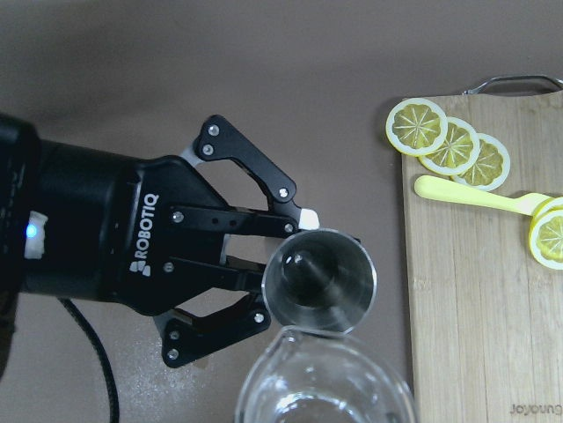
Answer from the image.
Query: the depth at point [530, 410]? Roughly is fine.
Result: Approximately 15 in.
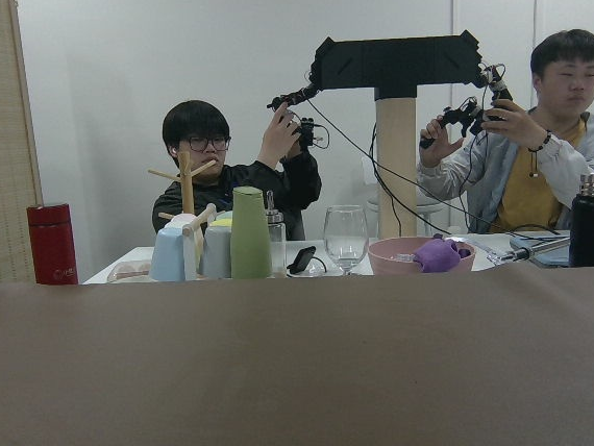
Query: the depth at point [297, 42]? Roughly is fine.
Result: Approximately 98 in.
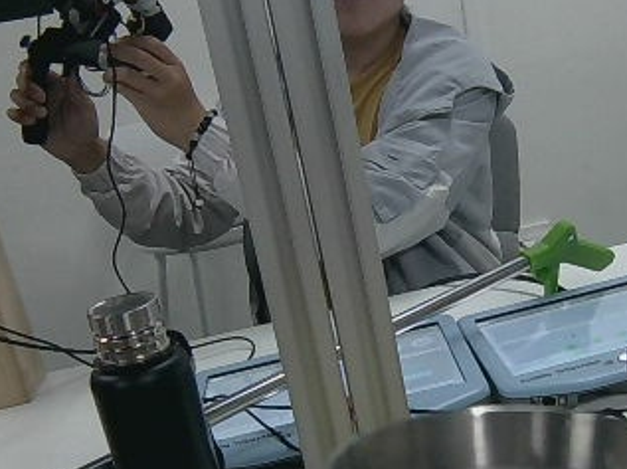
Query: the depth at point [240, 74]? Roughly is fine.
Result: Approximately 18 in.
